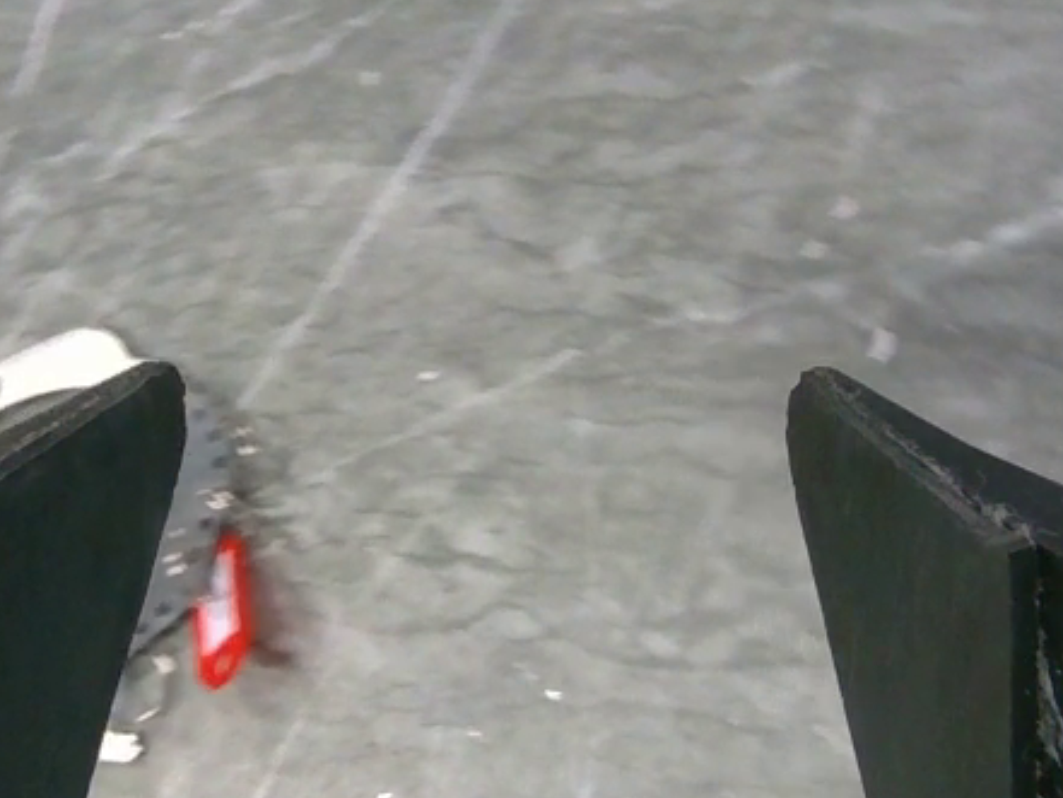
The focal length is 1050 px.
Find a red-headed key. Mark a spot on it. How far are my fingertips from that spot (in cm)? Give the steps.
Where the fingertips would meet: pixel (484, 387), depth ≈ 14.9 cm
Red-headed key: pixel (225, 628), depth ≈ 29.5 cm
Forward = object depth - fingertip depth = 29.5 - 14.9 = 14.6 cm
Right of the fingertips ≈ -7.9 cm
Down from the fingertips ≈ 8.7 cm
Straight-line distance = √(forward² + right² + down²) = √(14.6² + (-7.9)² + 8.7²) = 18.7 cm
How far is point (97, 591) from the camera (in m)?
0.12
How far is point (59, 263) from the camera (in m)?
0.38
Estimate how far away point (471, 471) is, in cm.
30.0
